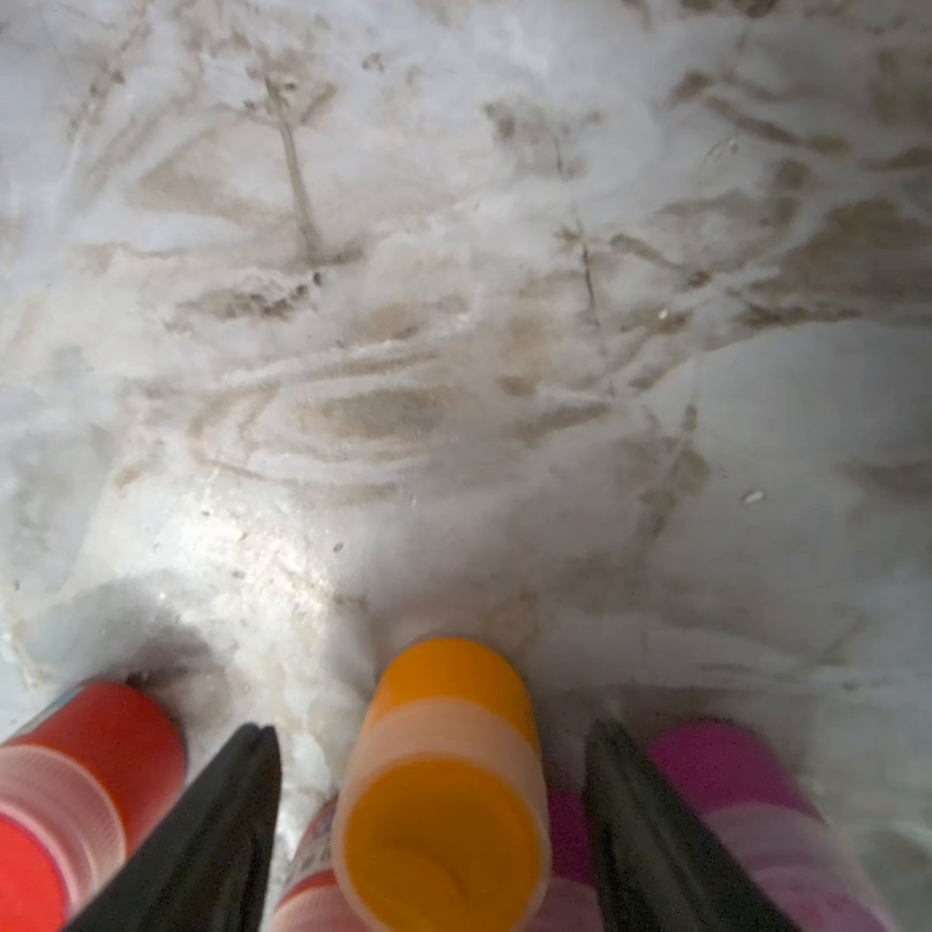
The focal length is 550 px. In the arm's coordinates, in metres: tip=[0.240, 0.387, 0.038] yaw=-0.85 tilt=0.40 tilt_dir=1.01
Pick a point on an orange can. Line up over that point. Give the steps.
Orange can: at (440, 817)
Where the gripper would land: (436, 751)
Error right in the image ≈ 0.003 m
Error up in the image ≈ 0.000 m
Image right, in the arm's axes = (cos(yaw), sin(yaw)) = (cos(-0.85), sin(-0.85)) = (0.660, -0.751)
Image up, in the arm's axes = (-sin(yaw), cos(yaw)) = (0.751, 0.660)
Move = error right × image right + error up × image up = 0.003 × (0.660, -0.751) + 0.000 × (0.751, 0.660) = (0.002, -0.002) m
Target = tip + move = (0.240, 0.387) + (0.002, -0.002) = (0.242, 0.385) m
Length of the move = √(0.002² + (-0.002)²) = 0.003 m
Already lined up (within 0.02 m)? 0.003 < 0.02, so yes
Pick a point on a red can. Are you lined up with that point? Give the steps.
Red can: at (35, 827)
Where the gripper would land: (436, 751)
Error right in the image ≈ -0.066 m
Error up in the image ≈ -0.010 m
Image right, in the arm's axes = (cos(yaw), sin(yaw)) = (cos(-0.85), sin(-0.85)) = (0.660, -0.751)
Image up, in the arm's axes = (-sin(yaw), cos(yaw)) = (0.751, 0.660)
Move = error right × image right + error up × image up = -0.066 × (0.660, -0.751) + (-0.010) × (0.751, 0.660) = (-0.051, 0.043) m
Target = tip + move = (0.240, 0.387) + (-0.051, 0.043) = (0.189, 0.430) m
Length of the move = √((-0.051)² + 0.043²) = 0.067 m
Lined up (within 0.02 m)? 0.067 ≥ 0.02, so no
